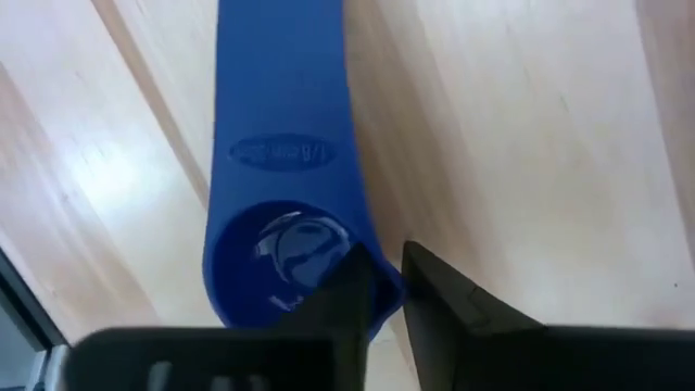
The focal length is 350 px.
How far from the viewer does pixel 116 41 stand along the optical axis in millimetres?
112

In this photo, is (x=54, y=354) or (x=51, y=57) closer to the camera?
(x=51, y=57)

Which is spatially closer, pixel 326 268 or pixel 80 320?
pixel 326 268

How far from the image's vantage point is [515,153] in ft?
0.335

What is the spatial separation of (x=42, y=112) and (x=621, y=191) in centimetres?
19.2

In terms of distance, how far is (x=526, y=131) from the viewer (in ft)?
0.327

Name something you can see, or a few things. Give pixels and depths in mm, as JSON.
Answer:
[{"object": "dark blue cup", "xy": [285, 163], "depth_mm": 88}]

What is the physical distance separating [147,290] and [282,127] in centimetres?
10.3

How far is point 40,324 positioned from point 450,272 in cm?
17.4

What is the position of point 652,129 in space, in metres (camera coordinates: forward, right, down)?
(0.094, 0.081, -0.018)

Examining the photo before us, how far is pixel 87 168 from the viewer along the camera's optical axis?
0.129 metres

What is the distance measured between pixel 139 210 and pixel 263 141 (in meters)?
0.074

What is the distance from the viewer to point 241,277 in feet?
0.328

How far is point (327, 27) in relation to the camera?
0.089 meters

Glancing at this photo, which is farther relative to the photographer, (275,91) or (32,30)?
(32,30)

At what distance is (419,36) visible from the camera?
0.096m

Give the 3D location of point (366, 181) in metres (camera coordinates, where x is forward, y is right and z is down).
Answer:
(0.111, 0.005, -0.005)

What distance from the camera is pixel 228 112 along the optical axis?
0.089 metres
